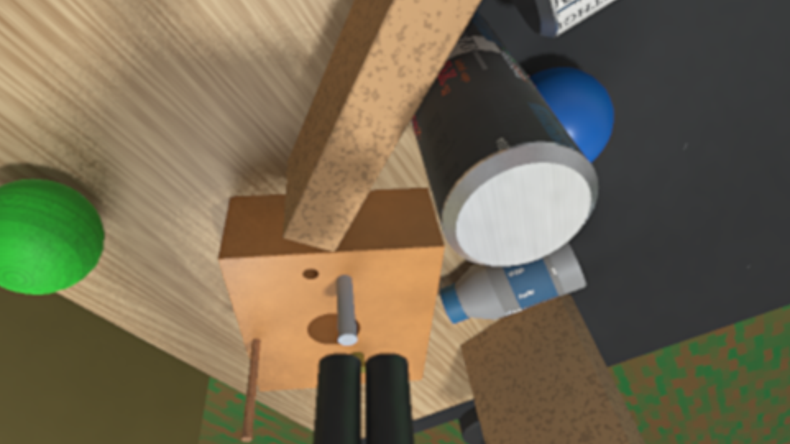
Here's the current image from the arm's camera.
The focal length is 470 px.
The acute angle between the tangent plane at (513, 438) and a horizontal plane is 90°.
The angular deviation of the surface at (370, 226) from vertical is 0°.
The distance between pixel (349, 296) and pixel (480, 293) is 116 millimeters.
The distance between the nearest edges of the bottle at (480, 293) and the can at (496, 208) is 125 millimeters.
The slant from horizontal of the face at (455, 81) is 90°.
